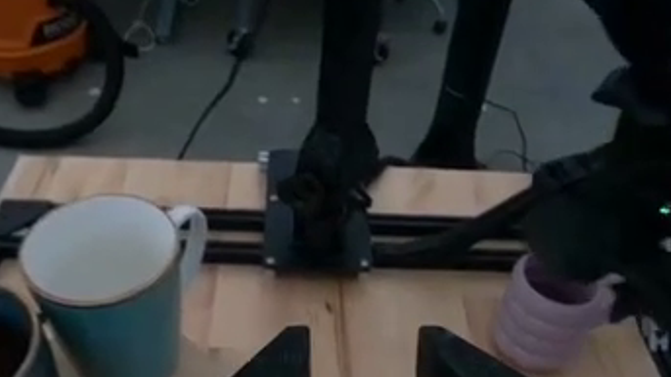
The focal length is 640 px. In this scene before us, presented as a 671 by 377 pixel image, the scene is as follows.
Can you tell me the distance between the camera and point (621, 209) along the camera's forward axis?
0.453 metres

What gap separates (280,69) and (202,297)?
2.089 metres

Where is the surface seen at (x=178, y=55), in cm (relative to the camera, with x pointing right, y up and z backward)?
(-66.5, 55.7, -272.5)

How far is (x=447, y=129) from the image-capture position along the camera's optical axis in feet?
6.817

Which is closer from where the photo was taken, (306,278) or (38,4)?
(306,278)

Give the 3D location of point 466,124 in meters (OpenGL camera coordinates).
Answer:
(0.416, 0.201, -2.066)

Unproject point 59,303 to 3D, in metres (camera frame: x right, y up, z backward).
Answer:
(-0.157, -0.065, -0.350)

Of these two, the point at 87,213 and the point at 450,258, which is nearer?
the point at 87,213

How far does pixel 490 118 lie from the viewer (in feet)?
8.417

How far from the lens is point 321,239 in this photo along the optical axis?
0.712 meters

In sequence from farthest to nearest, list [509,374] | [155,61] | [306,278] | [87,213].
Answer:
[155,61] → [306,278] → [87,213] → [509,374]

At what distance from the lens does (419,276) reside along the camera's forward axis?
0.738m

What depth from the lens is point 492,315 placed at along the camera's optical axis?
0.703m

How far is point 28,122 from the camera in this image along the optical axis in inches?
90.39

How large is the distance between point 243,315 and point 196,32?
2411mm

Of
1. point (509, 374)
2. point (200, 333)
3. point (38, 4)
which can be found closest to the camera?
point (509, 374)

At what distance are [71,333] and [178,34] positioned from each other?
2649 millimetres

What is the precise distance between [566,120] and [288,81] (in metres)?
1.126

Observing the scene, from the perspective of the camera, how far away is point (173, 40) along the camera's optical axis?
2818mm

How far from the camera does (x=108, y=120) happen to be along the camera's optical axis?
7.669ft

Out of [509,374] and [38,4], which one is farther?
[38,4]

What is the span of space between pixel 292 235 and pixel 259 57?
212.5 centimetres

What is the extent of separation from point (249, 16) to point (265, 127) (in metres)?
0.662
